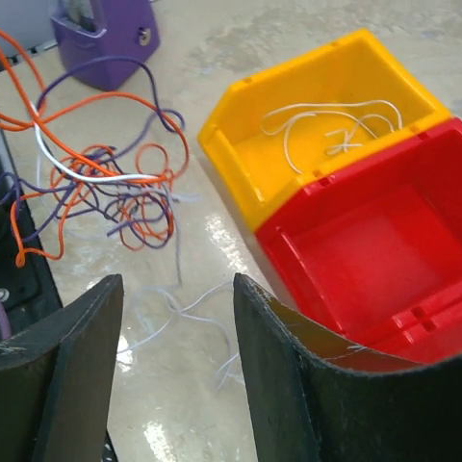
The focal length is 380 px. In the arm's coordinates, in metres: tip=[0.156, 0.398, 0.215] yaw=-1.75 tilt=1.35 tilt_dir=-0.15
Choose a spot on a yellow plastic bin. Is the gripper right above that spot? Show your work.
Yellow plastic bin: pixel (353, 69)
Where the gripper would land: (210, 362)
Error right in the image ≈ 0.151 m
Error up in the image ≈ 0.255 m
Image right, in the arm's axes = (cos(yaw), sin(yaw)) = (cos(-1.75), sin(-1.75)) = (-0.178, -0.984)
Image up, in the arm's axes = (-sin(yaw), cos(yaw)) = (0.984, -0.178)
Move = error right · image right + error up · image up = 0.151 · (-0.178, -0.984) + 0.255 · (0.984, -0.178) = (0.224, -0.194) m
New position = tip + move = (0.156, 0.398) + (0.224, -0.194) = (0.380, 0.204) m
Distance to move = √(0.224² + (-0.194)²) = 0.296 m
Lined up (within 0.02 m)? 0.296 ≥ 0.02, so no
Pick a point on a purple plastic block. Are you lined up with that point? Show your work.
Purple plastic block: pixel (127, 31)
Where the gripper would land: (210, 362)
Error right in the image ≈ -0.078 m
Error up in the image ≈ 0.350 m
Image right, in the arm's axes = (cos(yaw), sin(yaw)) = (cos(-1.75), sin(-1.75)) = (-0.178, -0.984)
Image up, in the arm's axes = (-sin(yaw), cos(yaw)) = (0.984, -0.178)
Move = error right · image right + error up · image up = -0.078 · (-0.178, -0.984) + 0.350 · (0.984, -0.178) = (0.358, 0.014) m
New position = tip + move = (0.156, 0.398) + (0.358, 0.014) = (0.514, 0.412) m
Distance to move = √(0.358² + 0.014²) = 0.358 m
Lined up (within 0.02 m)? 0.358 ≥ 0.02, so no
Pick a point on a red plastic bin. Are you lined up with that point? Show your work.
Red plastic bin: pixel (372, 249)
Where the gripper would land: (210, 362)
Error right in the image ≈ 0.152 m
Error up in the image ≈ 0.094 m
Image right, in the arm's axes = (cos(yaw), sin(yaw)) = (cos(-1.75), sin(-1.75)) = (-0.178, -0.984)
Image up, in the arm's axes = (-sin(yaw), cos(yaw)) = (0.984, -0.178)
Move = error right · image right + error up · image up = 0.152 · (-0.178, -0.984) + 0.094 · (0.984, -0.178) = (0.065, -0.166) m
New position = tip + move = (0.156, 0.398) + (0.065, -0.166) = (0.221, 0.232) m
Distance to move = √(0.065² + (-0.166)²) = 0.178 m
Lined up (within 0.02 m)? 0.178 ≥ 0.02, so no
